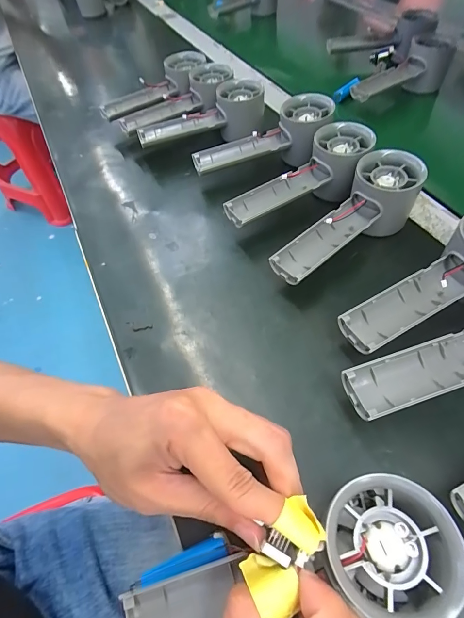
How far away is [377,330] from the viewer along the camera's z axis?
25.6cm

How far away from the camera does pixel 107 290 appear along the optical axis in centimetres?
32.0

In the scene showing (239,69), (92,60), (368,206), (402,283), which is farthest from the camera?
(92,60)

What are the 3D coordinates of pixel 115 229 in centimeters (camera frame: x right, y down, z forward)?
(-12.2, -8.4, 36.4)

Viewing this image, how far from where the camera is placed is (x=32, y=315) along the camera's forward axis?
1177 mm

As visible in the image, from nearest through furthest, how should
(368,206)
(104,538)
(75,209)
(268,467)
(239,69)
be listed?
(268,467) → (368,206) → (104,538) → (75,209) → (239,69)

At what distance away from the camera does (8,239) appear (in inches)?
54.34

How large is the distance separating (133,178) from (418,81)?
40.6 centimetres

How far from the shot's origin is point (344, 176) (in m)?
0.336

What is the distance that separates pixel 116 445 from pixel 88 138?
44.8 cm

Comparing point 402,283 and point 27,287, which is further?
point 27,287

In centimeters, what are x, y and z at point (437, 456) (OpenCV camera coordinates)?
(13.6, 9.8, 23.0)

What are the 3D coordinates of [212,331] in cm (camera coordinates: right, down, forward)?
(-1.6, 1.8, 29.0)

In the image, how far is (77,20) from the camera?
78.8 centimetres

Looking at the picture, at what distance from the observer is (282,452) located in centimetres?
16.7

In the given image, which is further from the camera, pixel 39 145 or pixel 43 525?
pixel 39 145

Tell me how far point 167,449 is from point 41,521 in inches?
10.91

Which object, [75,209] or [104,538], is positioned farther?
[75,209]

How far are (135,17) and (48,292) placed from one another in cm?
84.7

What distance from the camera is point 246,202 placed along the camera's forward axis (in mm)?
339

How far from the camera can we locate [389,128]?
20.64 inches

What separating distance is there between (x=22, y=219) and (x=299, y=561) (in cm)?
160.3

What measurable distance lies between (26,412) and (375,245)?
0.320 metres
